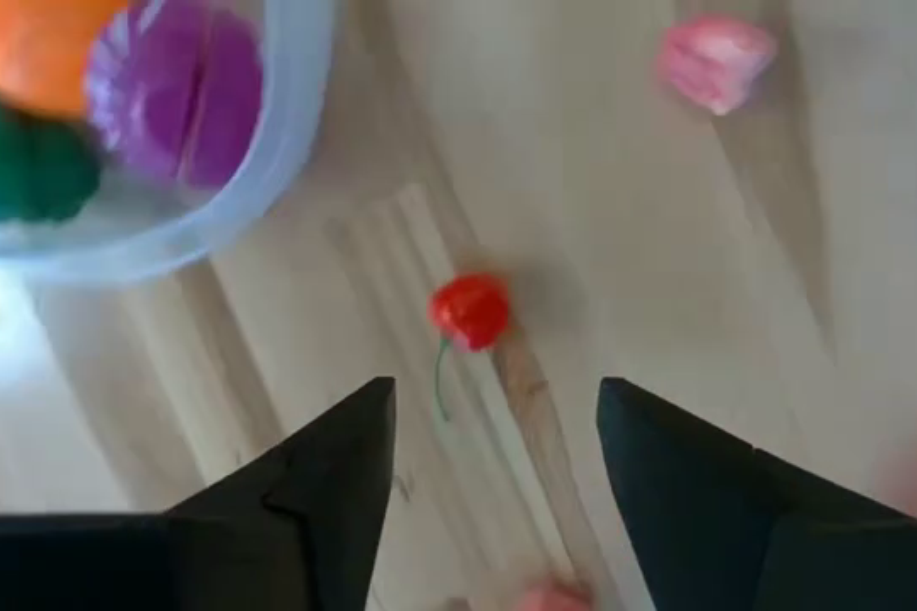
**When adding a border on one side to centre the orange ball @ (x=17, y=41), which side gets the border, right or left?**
left

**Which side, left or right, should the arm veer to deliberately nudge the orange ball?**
left

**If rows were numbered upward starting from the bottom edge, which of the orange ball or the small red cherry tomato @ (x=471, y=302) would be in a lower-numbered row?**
the small red cherry tomato

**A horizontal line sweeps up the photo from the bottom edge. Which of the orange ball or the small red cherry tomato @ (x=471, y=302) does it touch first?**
the small red cherry tomato

